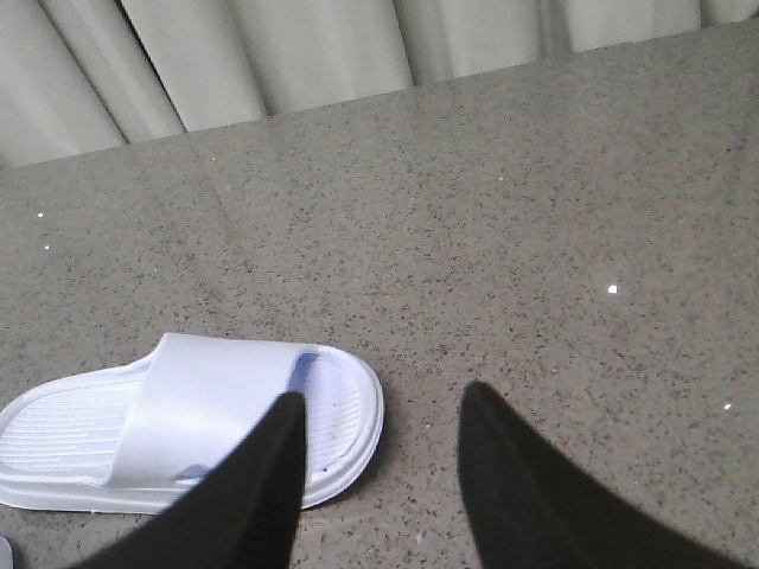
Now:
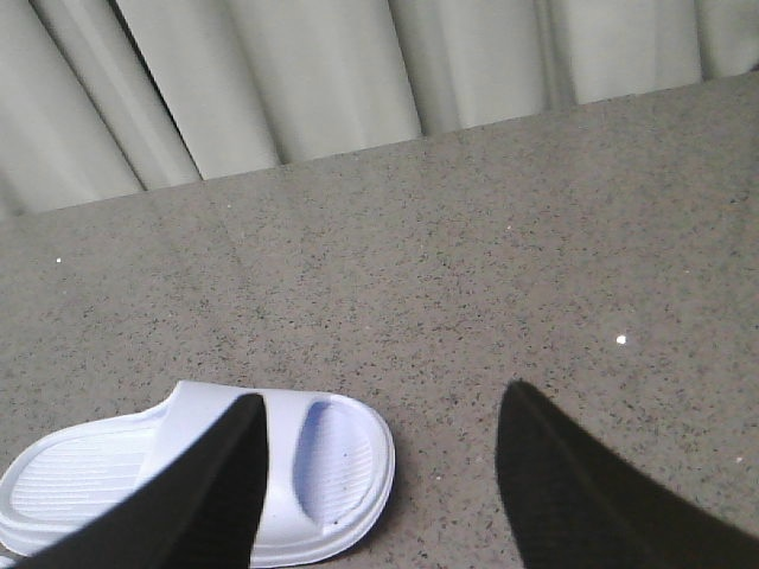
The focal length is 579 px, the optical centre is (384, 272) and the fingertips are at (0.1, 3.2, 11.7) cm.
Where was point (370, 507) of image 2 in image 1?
[359, 455]
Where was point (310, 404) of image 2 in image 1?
[298, 356]
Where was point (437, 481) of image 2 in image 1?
[426, 430]
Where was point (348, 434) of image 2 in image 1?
[337, 384]
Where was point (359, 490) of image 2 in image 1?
[348, 438]
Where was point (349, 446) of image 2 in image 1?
[338, 396]
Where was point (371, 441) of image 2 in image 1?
[360, 391]
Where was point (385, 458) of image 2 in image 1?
[374, 408]
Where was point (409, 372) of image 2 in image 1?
[399, 324]
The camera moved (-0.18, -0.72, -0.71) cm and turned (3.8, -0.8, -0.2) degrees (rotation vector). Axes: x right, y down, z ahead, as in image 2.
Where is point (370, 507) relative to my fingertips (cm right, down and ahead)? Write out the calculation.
In image 1: (359, 455)
Lens distortion: small
Corrected for the turn = (359, 455) rotated by (-3.8, 0.8, 0.2) degrees = (366, 498)
Shift in y = 498 - 507 = -9 px, too small to triangulate
Depth by eye ≈ 28.4 cm
Right of the camera = (x - centre x) * depth / focal length = (370 - 384) * 28.4 / 579 = -0.7 cm
Down from the camera = (y - centre y) * depth / focal length = (507 - 272) * 28.4 / 579 = 11.5 cm
From the fingertips = (right, down, depth) - fingertips = (-0.7, 11.5, 28.4) - (0.1, 3.2, 11.7) = (-0.8, 8.3, 16.7) cm
Between the fingers? no
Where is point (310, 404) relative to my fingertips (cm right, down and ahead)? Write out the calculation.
In image 1: (298, 356)
Lens distortion: small
Corrected for the turn = (298, 356) rotated by (-3.8, 0.8, 0.2) degrees = (305, 395)
Shift in y = 395 - 404 = -9 px, too small to triangulate
Depth by eye ≈ 33.0 cm
Right of the camera = (x - centre x) * depth / focal length = (310 - 384) * 33.0 / 579 = -4.2 cm
Down from the camera = (y - centre y) * depth / focal length = (404 - 272) * 33.0 / 579 = 7.5 cm
From the fingertips = (right, down, depth) - fingertips = (-4.2, 7.5, 33.0) - (0.1, 3.2, 11.7) = (-4.3, 4.3, 21.3) cm
Between the fingers? no
